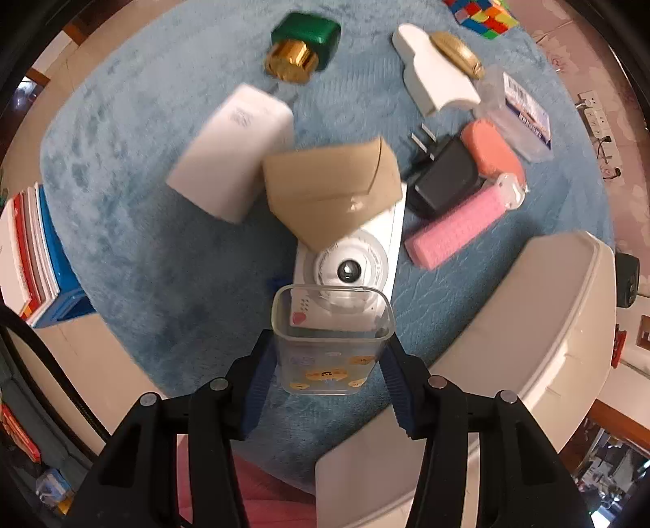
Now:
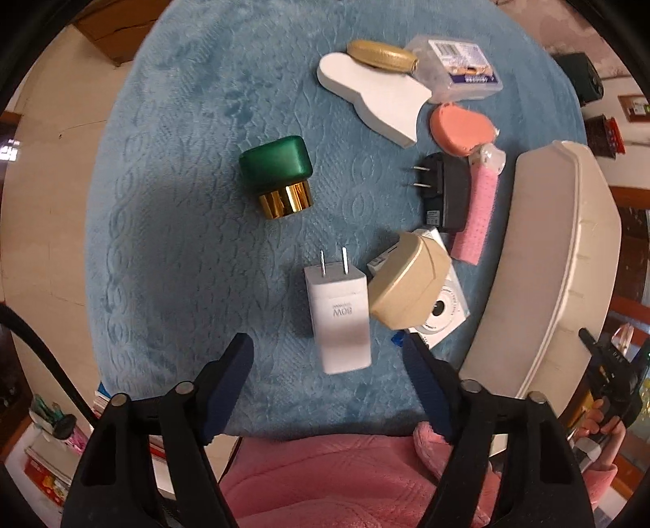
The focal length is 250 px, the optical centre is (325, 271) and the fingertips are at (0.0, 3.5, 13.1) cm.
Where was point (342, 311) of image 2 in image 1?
[239, 118]
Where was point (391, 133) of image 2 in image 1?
[420, 94]
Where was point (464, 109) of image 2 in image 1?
[505, 142]
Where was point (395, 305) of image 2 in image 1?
[296, 177]
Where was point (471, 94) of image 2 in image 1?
[519, 139]
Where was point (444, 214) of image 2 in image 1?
[424, 177]
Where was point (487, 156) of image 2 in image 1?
[503, 180]
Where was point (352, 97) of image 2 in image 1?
[408, 57]
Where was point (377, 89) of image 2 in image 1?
[432, 62]
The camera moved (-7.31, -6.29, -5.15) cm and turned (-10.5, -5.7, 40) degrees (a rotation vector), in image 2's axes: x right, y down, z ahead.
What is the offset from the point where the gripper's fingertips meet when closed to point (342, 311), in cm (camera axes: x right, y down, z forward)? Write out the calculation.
In image 1: (239, 118)
Lens distortion: too large to triangulate
Depth ≈ 13.4 cm
Right of the camera = (x - centre x) * depth / focal length = (342 - 325) * 13.4 / 250 = 0.9 cm
Down from the camera = (y - centre y) * depth / focal length = (311 - 271) * 13.4 / 250 = 2.1 cm
From the fingertips = (right, down, depth) - fingertips = (0.9, 2.1, 13.4) - (0.0, 3.5, 13.1) = (0.9, -1.4, 0.3) cm
If I closed now, would that point be between the fingertips? maybe
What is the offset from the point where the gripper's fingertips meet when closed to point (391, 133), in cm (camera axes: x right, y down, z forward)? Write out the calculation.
In image 1: (420, 94)
Lens distortion: too large to triangulate
Depth ≈ 15.7 cm
Right of the camera ≈ 4.8 cm
Down from the camera ≈ -10.0 cm
From the fingertips = (right, down, depth) - fingertips = (4.8, -10.0, 15.7) - (0.0, 3.5, 13.1) = (4.8, -13.5, 2.6) cm
If I closed now, would that point be between the fingertips? no
